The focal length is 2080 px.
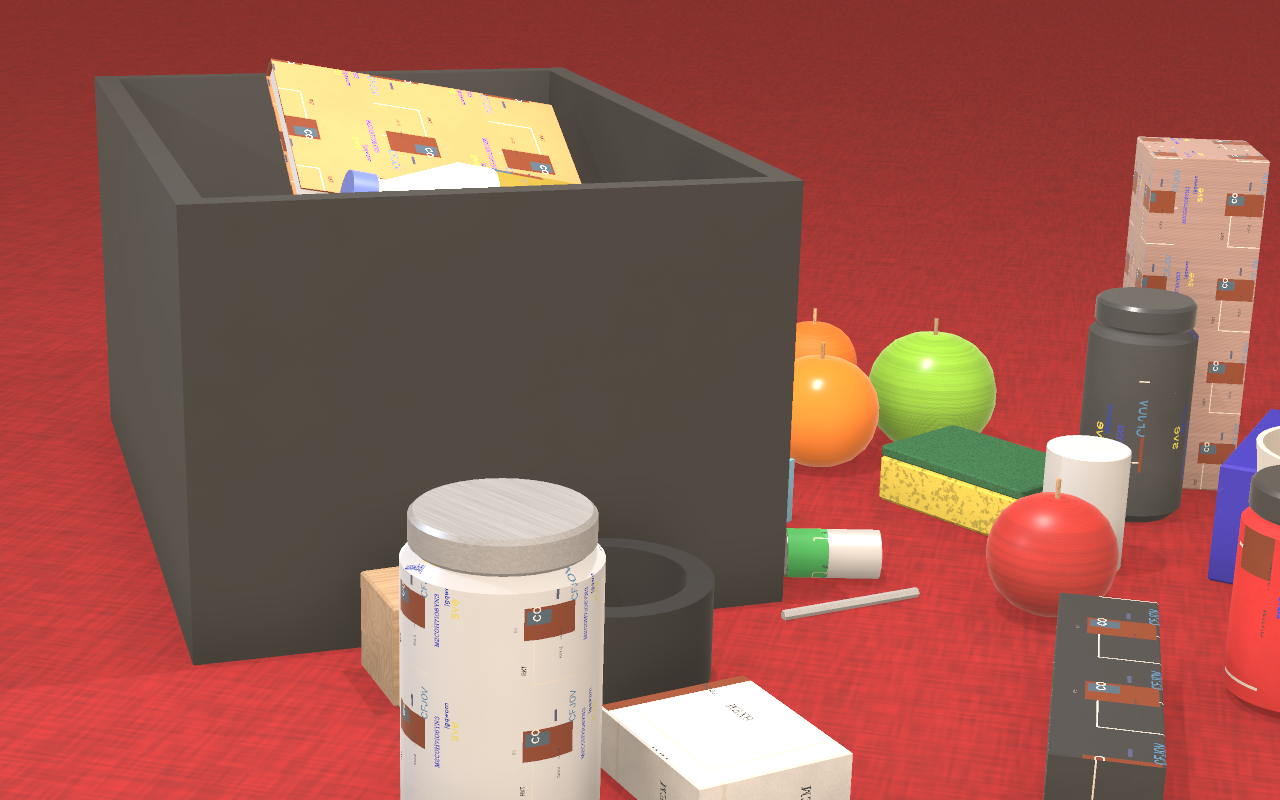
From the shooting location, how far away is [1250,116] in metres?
2.715

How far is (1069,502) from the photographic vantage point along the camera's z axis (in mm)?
1049

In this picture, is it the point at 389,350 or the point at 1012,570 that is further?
the point at 1012,570

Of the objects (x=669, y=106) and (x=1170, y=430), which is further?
(x=669, y=106)

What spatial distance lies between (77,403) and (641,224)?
538 millimetres

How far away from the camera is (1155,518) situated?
1.202 metres

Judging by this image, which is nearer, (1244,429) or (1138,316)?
(1138,316)

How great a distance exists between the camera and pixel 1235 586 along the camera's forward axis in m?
0.961

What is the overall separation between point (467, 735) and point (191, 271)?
0.261 m

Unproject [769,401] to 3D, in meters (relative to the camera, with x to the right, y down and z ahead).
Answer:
(0.065, 0.001, 1.038)

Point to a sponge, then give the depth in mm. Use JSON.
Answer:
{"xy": [959, 475], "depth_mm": 1180}

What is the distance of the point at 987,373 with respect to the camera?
1.295m

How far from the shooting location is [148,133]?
108.6cm

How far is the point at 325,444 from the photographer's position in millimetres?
968

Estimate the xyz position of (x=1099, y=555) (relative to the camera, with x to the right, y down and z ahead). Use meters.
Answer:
(0.229, 0.077, 1.035)

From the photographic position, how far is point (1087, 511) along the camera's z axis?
1046 millimetres

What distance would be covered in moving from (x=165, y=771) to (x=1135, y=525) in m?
0.590

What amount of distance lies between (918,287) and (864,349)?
21.3cm
